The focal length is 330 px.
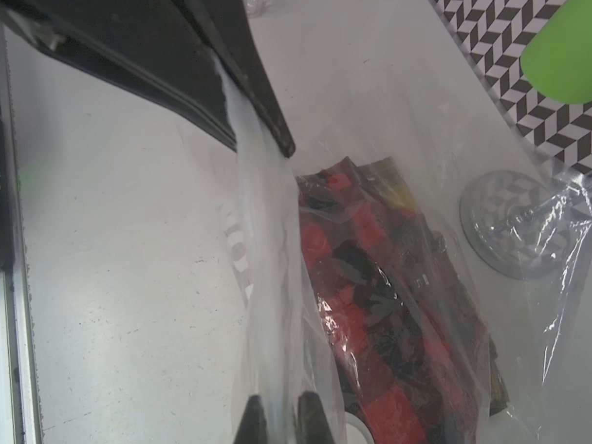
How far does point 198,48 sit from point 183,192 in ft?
1.136

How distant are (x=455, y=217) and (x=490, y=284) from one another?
0.302ft

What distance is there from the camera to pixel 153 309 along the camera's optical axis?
348 millimetres

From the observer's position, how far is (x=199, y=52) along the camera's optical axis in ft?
0.272

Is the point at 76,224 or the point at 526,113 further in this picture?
the point at 526,113

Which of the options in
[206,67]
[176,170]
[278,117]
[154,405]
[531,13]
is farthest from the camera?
[531,13]

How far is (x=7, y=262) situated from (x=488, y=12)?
773 millimetres

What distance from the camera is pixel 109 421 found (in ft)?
0.984

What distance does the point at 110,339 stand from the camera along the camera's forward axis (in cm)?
32.6

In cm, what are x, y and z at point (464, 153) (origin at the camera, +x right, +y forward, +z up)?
(25.7, 55.5, 10.1)

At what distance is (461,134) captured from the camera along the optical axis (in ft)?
1.870

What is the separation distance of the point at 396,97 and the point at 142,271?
0.467 meters

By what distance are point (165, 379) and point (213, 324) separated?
0.071m

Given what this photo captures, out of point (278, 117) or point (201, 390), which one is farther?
point (201, 390)

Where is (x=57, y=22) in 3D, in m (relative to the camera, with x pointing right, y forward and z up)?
(-0.045, 0.056, 0.035)

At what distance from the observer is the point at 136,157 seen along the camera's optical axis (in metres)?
0.406

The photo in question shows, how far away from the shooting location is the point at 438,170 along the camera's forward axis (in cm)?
52.9

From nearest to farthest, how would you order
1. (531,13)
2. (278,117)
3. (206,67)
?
(206,67) → (278,117) → (531,13)

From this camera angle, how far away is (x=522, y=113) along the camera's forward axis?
582mm

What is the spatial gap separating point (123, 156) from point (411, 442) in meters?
0.441

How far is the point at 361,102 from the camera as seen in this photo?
54.2 centimetres

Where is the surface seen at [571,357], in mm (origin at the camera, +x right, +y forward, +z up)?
(337, 464, -157)

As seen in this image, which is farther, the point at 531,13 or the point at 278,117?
the point at 531,13
